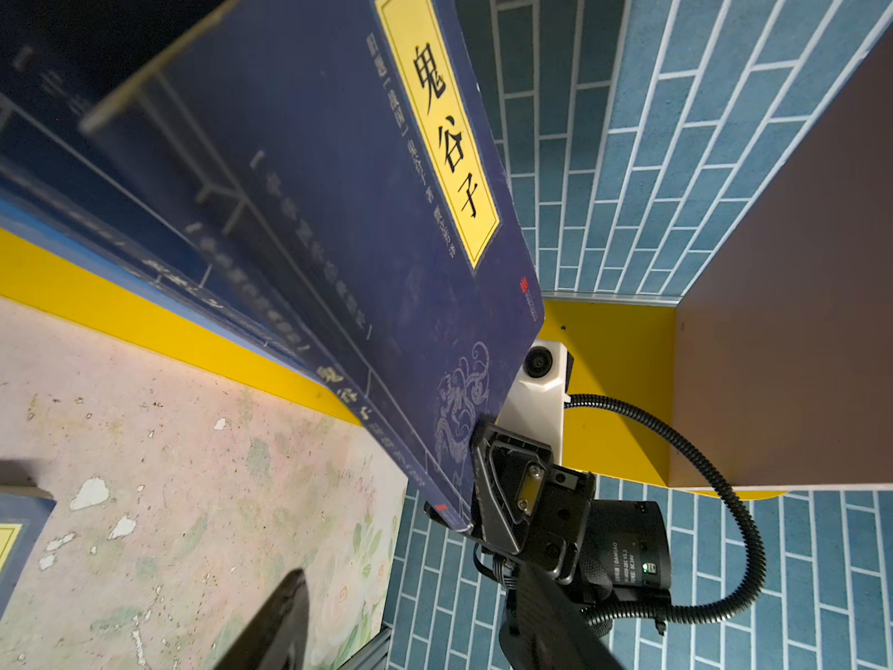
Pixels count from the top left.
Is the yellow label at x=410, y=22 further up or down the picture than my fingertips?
up
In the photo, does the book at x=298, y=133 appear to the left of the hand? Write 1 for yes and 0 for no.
1
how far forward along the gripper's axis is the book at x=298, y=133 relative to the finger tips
29 mm
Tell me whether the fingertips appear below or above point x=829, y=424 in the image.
below
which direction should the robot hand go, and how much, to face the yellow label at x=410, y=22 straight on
1 mm right; 122 mm up
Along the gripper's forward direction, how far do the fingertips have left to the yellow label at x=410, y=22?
78 mm
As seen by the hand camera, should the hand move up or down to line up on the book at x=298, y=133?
up
